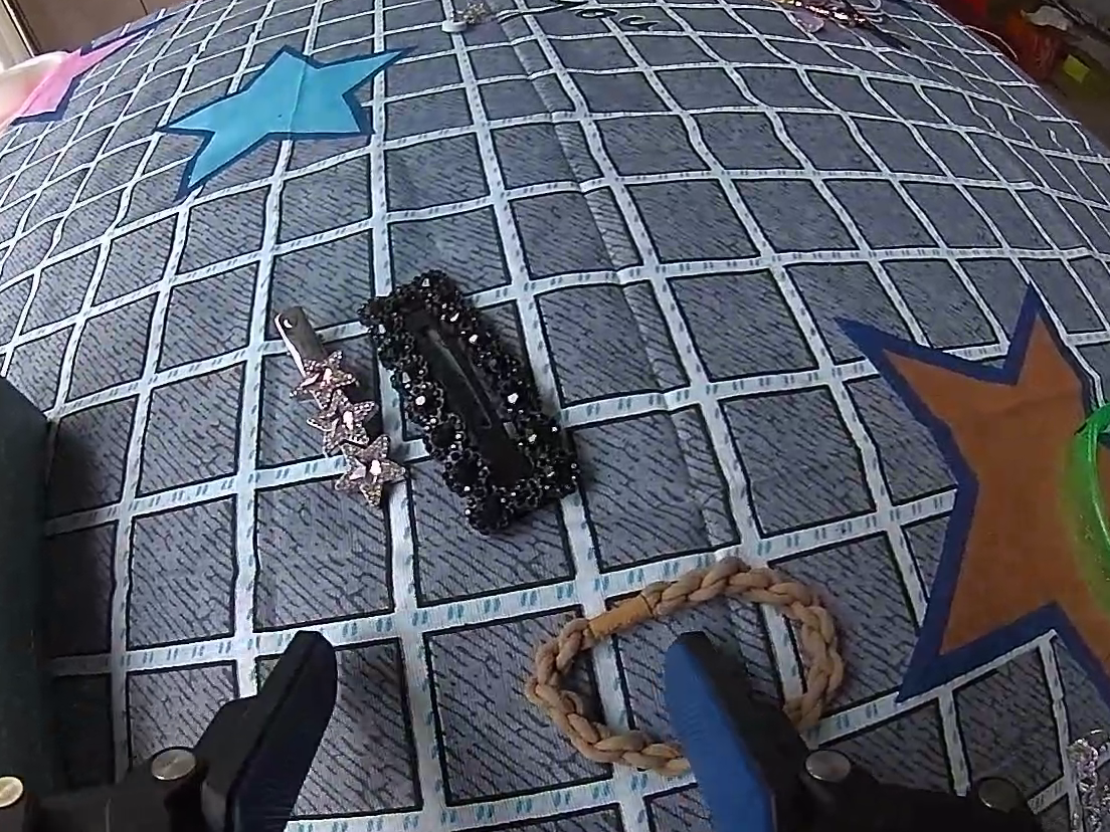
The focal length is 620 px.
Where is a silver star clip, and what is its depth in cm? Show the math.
Location: (370, 467)
Opposite edges: (362, 496), (387, 437)
Apparent size = √((387 - 362)² + (496 - 437)²) = 64 px
True size ≈ 1.5 cm
Depth = focal length · true size / apparent size = 620 · 1.5 / 64 = 14.5 cm
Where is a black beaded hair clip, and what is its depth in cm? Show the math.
Location: (504, 453)
Opposite edges: (420, 424), (525, 365)
Apparent size = √((525 - 420)² + (424 - 365)²) = 120 px
True size ≈ 2.9 cm
Depth = focal length · true size / apparent size = 620 · 2.9 / 120 = 15.0 cm
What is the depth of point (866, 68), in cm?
22.7
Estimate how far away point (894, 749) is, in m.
0.107
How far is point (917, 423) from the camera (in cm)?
14.0
